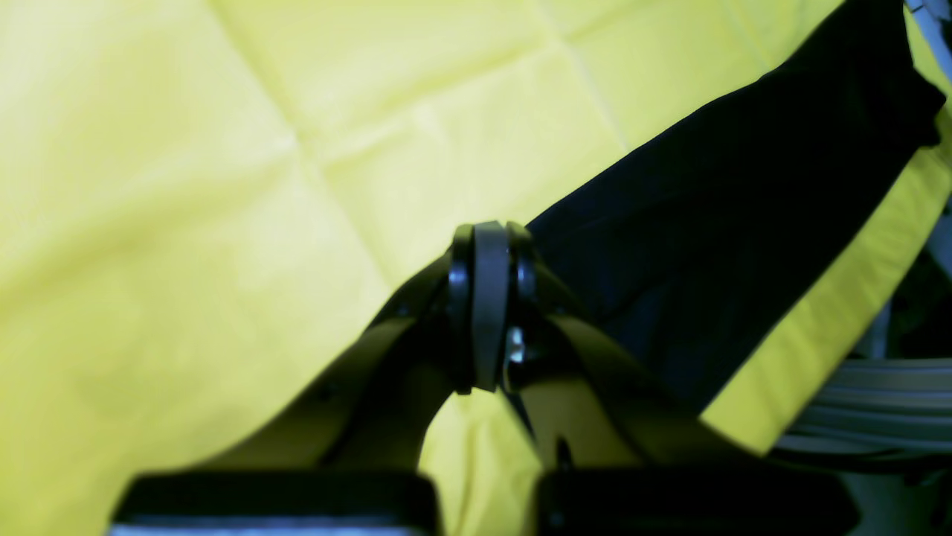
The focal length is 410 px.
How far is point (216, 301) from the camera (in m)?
0.23
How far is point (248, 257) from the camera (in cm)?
23.8
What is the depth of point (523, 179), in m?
0.30
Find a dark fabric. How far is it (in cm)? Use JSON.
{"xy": [699, 235], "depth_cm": 34.1}
